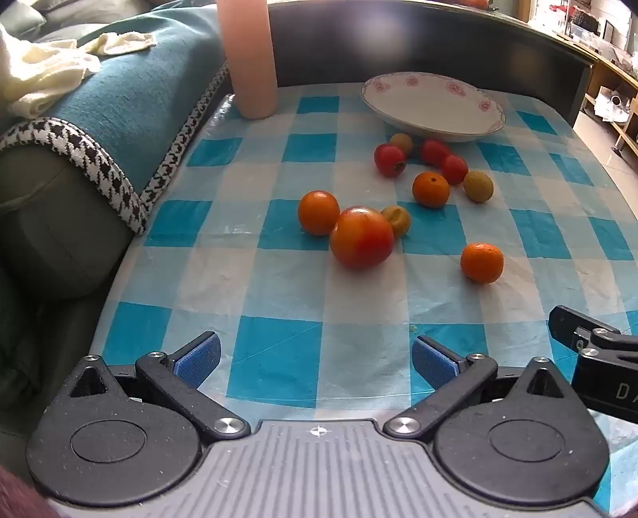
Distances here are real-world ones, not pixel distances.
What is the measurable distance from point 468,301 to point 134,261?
279 millimetres

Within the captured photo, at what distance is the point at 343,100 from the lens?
1.231ft

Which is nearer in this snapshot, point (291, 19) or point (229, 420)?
point (229, 420)

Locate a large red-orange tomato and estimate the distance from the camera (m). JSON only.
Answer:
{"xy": [362, 238], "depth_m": 0.187}

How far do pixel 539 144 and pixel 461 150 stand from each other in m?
0.143

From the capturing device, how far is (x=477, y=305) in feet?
0.629

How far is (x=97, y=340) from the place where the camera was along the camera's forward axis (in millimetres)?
192

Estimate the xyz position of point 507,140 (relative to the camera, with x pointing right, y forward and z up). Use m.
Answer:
(0.244, 0.304, 0.168)

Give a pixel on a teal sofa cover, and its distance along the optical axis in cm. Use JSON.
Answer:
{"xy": [132, 104], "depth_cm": 20.2}

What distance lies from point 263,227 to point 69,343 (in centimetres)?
21.1

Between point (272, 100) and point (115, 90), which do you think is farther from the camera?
point (272, 100)

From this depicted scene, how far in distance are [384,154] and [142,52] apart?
0.284 meters

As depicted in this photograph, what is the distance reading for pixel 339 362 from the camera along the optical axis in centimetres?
17.9

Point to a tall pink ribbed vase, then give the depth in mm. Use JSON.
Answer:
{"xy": [249, 55], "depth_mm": 282}

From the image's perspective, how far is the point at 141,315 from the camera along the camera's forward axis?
20.4cm

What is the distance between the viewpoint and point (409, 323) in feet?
0.623

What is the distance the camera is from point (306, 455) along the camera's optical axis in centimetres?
5.3

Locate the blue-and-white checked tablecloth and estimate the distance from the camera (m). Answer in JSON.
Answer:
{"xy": [278, 358], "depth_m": 0.183}

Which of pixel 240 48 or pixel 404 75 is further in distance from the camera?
pixel 404 75

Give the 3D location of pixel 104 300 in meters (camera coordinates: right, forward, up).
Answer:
(-0.198, 0.222, -0.028)

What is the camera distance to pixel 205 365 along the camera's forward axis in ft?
0.385
